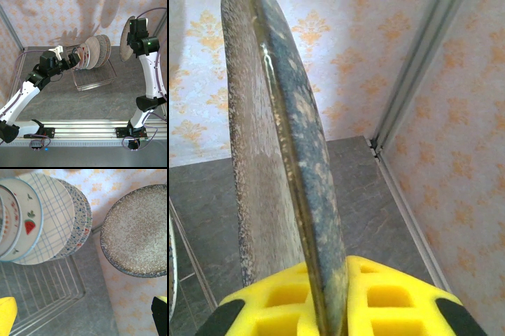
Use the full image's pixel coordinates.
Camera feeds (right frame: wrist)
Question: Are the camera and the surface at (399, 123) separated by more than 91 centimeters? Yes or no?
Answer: no

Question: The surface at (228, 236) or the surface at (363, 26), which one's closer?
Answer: the surface at (363, 26)

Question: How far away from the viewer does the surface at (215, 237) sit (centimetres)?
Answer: 49.8 centimeters

